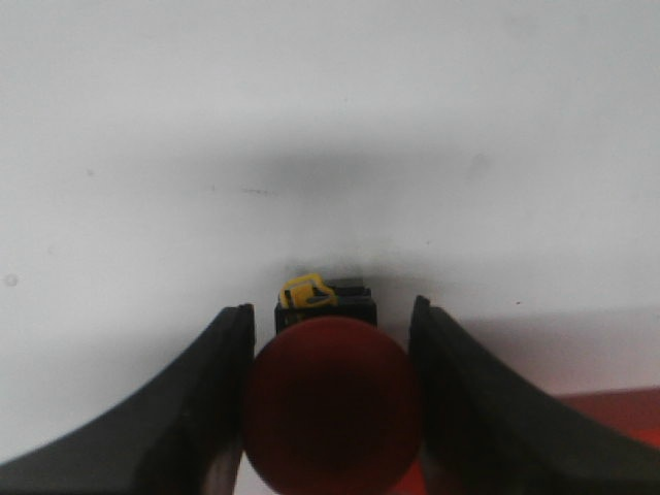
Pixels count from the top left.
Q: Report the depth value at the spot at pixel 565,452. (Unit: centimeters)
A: Roughly 6.3 cm.
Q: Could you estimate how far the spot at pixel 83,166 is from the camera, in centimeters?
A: Roughly 17.4 cm.
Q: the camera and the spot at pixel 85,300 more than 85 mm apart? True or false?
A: True.
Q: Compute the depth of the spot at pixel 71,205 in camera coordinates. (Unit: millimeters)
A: Roughly 174 mm.
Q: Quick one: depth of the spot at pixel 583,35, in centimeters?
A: Roughly 19.5 cm.
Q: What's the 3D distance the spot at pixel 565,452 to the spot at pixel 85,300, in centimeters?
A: Roughly 15.8 cm.
